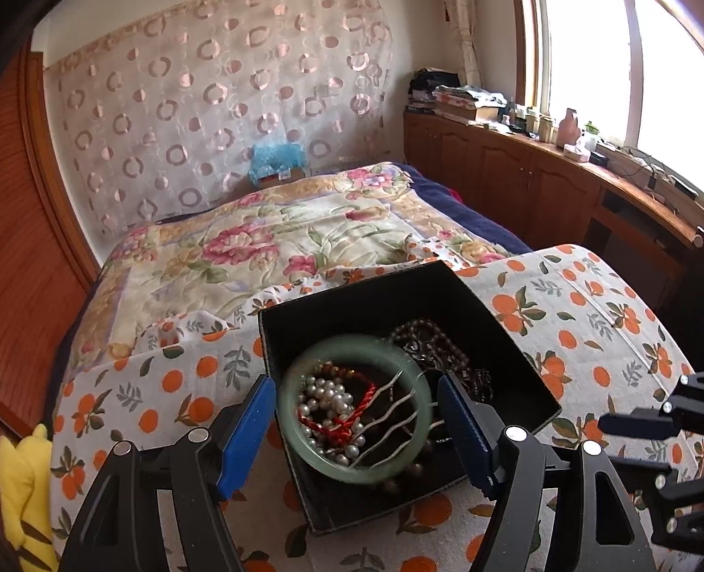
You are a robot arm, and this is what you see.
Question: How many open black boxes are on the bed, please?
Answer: One

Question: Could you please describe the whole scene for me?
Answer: A robot gripper is held over an open black box of jewellery, with a pale green ring between its blue-tipped fingers. The box rests on a bed with fruit-print and floral covers. Behind it are a curtain with a ring pattern, a bright window and a long wooden cabinet with items on top.

Question: closer one? the point at [390, 428] / the open black box at [404, 286]
Answer: The point at [390, 428]

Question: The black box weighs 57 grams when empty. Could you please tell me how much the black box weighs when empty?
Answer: 57 grams

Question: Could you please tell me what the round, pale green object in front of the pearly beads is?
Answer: A bangle, or ring-shaped bracelet

